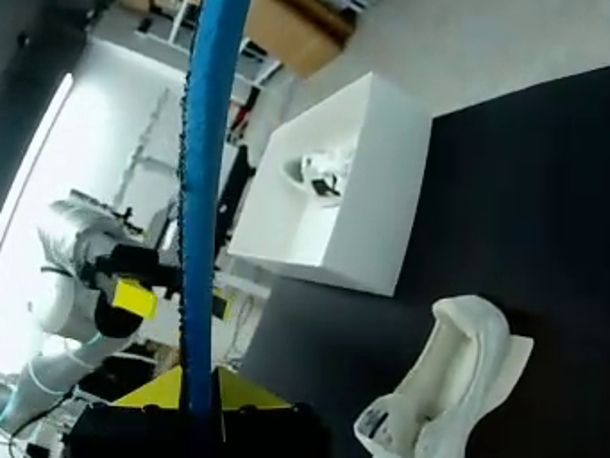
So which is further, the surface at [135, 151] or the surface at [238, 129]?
The surface at [238, 129] is further away.
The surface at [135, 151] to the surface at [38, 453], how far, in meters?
My estimate is 4.12 metres.
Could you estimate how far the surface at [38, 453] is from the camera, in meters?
3.31 metres, roughly.
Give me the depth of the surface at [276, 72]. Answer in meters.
Maybe 4.68 metres.
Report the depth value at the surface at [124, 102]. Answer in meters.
It's 4.25 metres away.
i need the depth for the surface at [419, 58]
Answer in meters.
The surface at [419, 58] sits about 2.09 metres away.
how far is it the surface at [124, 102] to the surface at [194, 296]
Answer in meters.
Approximately 5.01 metres.
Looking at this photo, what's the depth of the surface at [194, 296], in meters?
Roughly 0.08 metres from the viewpoint.
